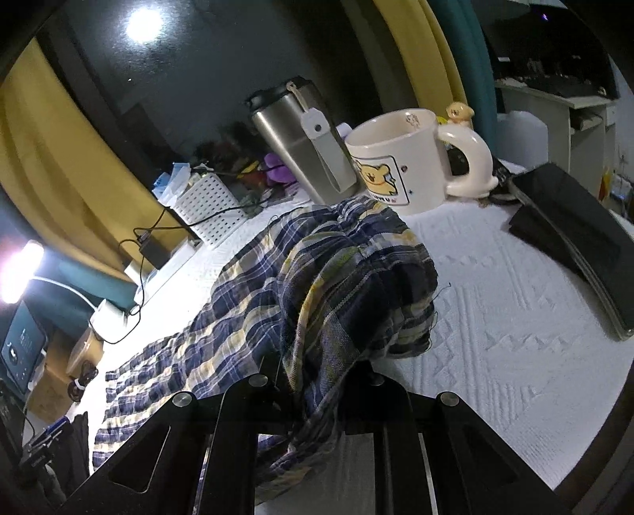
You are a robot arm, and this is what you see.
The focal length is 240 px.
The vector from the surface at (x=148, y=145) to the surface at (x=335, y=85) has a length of 44.3 centimeters.
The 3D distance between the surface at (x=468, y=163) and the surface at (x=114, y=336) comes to 70.7 centimeters.
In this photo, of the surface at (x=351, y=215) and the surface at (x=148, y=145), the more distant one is the surface at (x=148, y=145).
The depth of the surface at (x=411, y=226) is 21.6 centimeters.
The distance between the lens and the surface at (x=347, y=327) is 8.4 centimeters.
